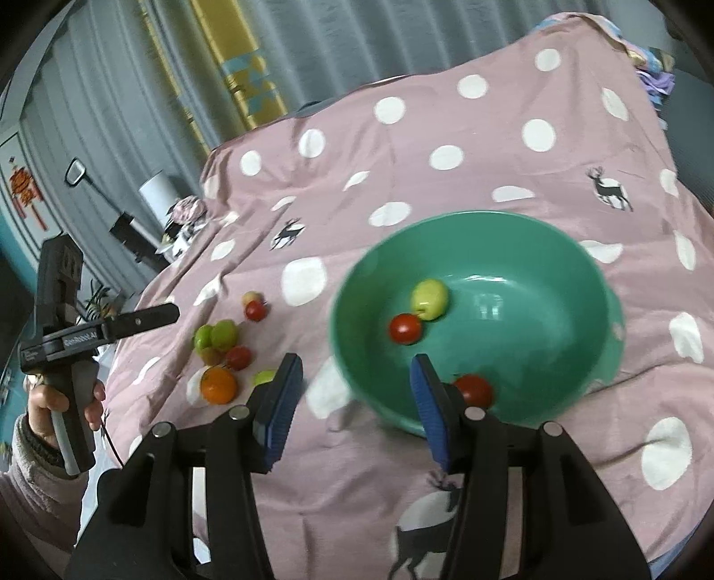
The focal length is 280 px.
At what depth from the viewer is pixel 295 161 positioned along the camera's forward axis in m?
0.618

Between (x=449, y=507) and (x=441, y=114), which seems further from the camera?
(x=441, y=114)

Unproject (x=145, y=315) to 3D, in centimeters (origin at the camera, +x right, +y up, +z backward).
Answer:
(-16.7, -1.9, -16.6)

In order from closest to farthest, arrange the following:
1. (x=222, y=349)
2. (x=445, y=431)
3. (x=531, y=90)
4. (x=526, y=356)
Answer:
(x=445, y=431), (x=526, y=356), (x=222, y=349), (x=531, y=90)

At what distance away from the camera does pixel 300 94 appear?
82.5cm

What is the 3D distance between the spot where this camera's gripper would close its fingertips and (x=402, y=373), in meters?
0.111

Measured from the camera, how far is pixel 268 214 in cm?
61.4

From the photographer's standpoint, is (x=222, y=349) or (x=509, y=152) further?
(x=509, y=152)

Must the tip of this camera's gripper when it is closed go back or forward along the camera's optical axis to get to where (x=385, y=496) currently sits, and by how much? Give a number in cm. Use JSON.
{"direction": "forward", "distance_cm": 2.3}

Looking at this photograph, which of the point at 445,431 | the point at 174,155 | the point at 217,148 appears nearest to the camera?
the point at 445,431

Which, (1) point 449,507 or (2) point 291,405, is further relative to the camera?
(1) point 449,507

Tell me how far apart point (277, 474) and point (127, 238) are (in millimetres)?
1560

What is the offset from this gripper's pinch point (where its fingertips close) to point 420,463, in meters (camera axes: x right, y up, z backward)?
(0.044, -0.089, -0.037)

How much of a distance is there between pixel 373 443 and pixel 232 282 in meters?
0.350

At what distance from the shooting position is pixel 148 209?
1.217 meters

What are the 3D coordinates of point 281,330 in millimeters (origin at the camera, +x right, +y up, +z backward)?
(-95, -49, -328)

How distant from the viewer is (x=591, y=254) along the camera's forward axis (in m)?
0.226

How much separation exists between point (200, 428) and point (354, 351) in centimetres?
14.3

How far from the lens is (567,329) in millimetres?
181

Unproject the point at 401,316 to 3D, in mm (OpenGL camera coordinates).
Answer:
(39, -24, -249)

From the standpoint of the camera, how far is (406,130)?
521mm

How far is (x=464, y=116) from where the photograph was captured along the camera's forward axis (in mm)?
459

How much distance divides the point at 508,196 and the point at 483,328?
0.825 ft

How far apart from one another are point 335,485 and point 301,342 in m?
0.174

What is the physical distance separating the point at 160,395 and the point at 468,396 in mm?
367

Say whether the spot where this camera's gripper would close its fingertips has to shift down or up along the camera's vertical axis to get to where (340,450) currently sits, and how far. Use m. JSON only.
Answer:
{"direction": "down", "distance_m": 0.070}

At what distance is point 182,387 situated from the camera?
0.987 feet
